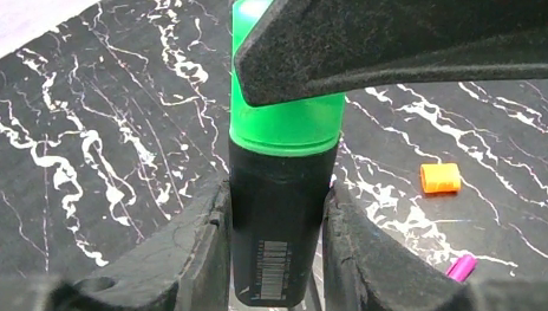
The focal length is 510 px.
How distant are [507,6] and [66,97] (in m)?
0.54

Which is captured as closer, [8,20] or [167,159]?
[167,159]

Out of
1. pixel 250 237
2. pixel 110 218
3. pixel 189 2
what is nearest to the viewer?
pixel 250 237

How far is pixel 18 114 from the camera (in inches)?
21.72

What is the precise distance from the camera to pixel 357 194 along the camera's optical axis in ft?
1.52

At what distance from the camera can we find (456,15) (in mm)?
93

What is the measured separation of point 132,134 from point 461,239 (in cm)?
32.9

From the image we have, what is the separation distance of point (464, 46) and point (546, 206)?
0.40 m

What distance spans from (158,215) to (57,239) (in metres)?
0.09

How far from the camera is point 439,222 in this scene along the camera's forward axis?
444 millimetres

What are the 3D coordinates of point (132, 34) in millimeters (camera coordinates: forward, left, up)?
(598, 166, 142)

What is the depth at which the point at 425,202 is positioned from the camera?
45.5 cm

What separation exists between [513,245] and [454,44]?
1.254ft

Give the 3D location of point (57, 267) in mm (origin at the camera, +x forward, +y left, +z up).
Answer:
(457, 190, -98)

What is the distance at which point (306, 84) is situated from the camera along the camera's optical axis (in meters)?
0.10

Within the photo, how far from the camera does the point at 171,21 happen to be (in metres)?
0.60

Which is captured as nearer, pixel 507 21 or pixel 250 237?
pixel 507 21

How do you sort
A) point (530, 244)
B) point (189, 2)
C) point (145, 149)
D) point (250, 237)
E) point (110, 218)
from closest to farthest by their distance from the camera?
point (250, 237) < point (530, 244) < point (110, 218) < point (145, 149) < point (189, 2)

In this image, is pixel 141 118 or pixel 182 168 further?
pixel 141 118

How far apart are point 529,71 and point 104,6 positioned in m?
0.62

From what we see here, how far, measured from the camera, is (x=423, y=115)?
1.643ft

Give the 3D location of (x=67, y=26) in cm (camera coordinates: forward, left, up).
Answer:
(61.4, 24.9, 15.6)

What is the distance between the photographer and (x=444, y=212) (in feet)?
1.47
